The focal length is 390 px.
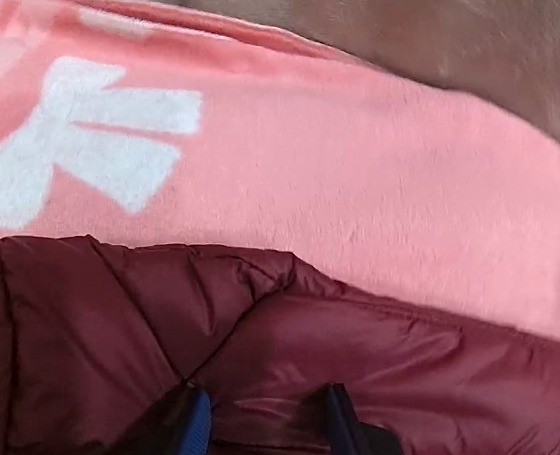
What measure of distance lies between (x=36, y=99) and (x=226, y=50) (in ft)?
0.337

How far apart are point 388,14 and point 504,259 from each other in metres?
0.139

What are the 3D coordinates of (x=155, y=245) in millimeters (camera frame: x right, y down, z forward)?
(-42, 5, 128)

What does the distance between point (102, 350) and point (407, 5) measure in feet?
0.679

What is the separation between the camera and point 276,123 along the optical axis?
0.591 ft

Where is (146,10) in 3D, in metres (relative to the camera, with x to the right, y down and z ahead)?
(-0.073, -0.127, 0.188)

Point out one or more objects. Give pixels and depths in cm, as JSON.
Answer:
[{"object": "pink fleece blanket", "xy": [330, 171], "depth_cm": 17.0}, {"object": "jacket", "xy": [393, 354], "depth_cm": 12.0}]

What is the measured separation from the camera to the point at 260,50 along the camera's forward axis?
0.679ft

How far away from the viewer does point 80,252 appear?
0.112m

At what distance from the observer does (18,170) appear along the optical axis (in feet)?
0.442

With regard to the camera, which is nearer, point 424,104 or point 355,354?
point 355,354

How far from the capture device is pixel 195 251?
12.7 centimetres

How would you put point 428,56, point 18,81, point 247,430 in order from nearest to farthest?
point 247,430 → point 18,81 → point 428,56

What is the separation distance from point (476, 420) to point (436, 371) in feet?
0.085

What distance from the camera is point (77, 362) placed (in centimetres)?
9.6

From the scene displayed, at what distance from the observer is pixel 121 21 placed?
0.608 ft

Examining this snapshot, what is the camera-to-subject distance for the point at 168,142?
0.525 ft

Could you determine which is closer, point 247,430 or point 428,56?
point 247,430
